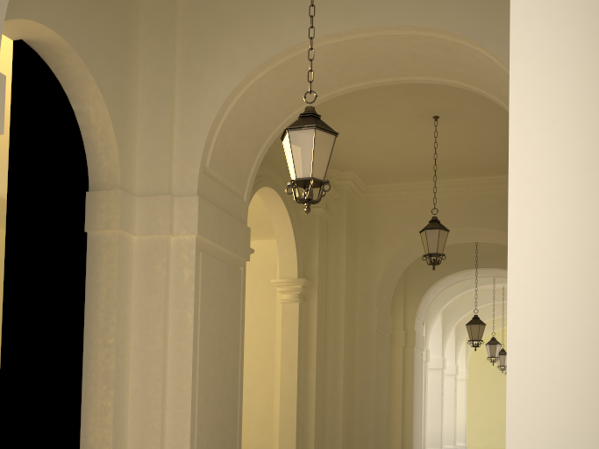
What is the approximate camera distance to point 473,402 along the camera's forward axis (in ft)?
134

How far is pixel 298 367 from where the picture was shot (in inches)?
571

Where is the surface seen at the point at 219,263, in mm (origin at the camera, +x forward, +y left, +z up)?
(9050, 928, -456)

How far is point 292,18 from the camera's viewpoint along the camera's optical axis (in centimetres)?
874

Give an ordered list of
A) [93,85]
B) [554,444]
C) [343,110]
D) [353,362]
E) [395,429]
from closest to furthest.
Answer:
[554,444], [93,85], [343,110], [353,362], [395,429]

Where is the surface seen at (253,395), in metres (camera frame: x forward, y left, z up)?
(21.58, 1.34, -4.85)

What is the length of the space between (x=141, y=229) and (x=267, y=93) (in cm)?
215

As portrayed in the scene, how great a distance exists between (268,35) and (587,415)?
267 inches

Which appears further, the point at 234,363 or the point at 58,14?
the point at 234,363

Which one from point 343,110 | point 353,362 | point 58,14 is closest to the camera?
point 58,14

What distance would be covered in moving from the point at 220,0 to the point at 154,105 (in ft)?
4.41

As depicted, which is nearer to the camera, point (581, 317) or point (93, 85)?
point (581, 317)

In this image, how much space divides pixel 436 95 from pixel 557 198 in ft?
31.8

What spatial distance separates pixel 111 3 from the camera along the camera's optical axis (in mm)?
8693

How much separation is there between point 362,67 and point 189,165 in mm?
2295

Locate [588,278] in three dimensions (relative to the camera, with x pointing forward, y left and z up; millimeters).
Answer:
(2814, -1061, -194)

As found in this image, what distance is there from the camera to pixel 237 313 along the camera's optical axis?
9415 mm

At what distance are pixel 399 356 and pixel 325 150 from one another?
14698 mm

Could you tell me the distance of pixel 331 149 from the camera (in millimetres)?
6523

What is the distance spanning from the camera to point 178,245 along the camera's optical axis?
857 cm

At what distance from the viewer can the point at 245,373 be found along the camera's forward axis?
2182 centimetres

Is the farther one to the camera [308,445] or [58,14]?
[308,445]

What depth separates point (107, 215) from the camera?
841 cm
